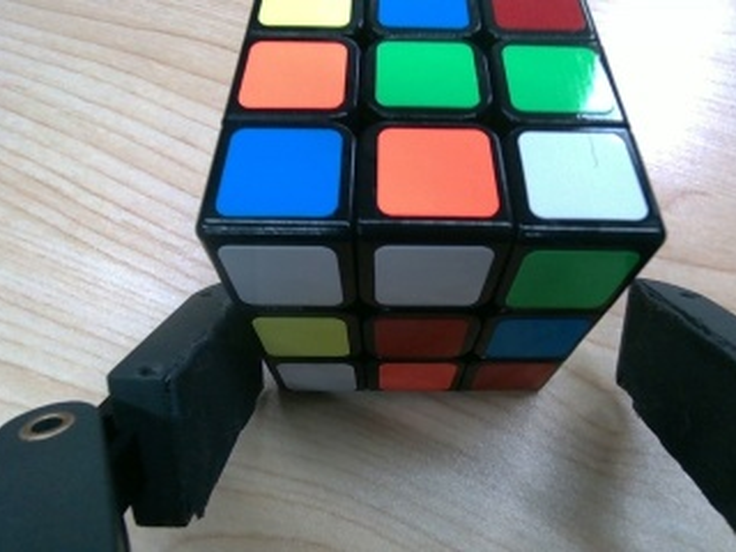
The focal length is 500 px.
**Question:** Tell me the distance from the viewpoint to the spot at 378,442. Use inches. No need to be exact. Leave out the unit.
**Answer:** 4

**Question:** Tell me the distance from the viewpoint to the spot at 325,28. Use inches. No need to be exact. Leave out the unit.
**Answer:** 3

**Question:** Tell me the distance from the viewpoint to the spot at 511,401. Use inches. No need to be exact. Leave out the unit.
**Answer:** 4

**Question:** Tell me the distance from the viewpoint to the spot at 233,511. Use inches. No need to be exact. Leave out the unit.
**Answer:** 4

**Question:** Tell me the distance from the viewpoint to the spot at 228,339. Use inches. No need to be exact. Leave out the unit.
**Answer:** 3

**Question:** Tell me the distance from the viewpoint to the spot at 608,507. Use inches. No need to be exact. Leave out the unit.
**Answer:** 4

